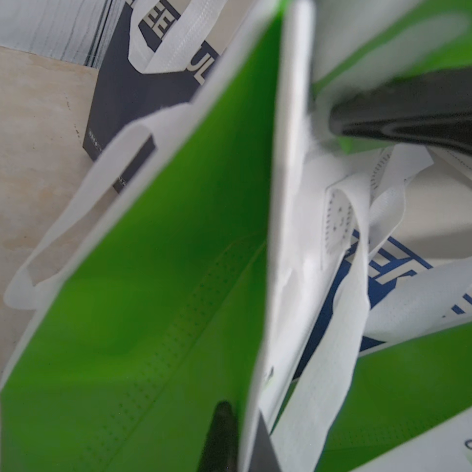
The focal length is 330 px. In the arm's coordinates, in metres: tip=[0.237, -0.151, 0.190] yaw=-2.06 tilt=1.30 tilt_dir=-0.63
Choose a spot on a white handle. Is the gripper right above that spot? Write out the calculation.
White handle: at (188, 32)
Going straight down, the gripper lands: below the picture
Gap right in the picture ~ -0.038 m
Gap up in the picture ~ 0.231 m
Picture right, in the arm's axes = (cos(yaw), sin(yaw)) = (cos(-2.06), sin(-2.06)) = (-0.470, -0.883)
Picture up, in the arm's axes = (-sin(yaw), cos(yaw)) = (0.883, -0.470)
Move = gap right * picture right + gap up * picture up = -0.038 * (-0.470, -0.883) + 0.231 * (0.883, -0.470) = (0.222, -0.075) m
Target = tip + move = (0.237, -0.151) + (0.222, -0.075) = (0.459, -0.226) m
Distance to move = sqrt(0.222**2 + (-0.075)**2) = 0.234 m
Lined up (within 0.02 m)? 0.234 >= 0.02, so no
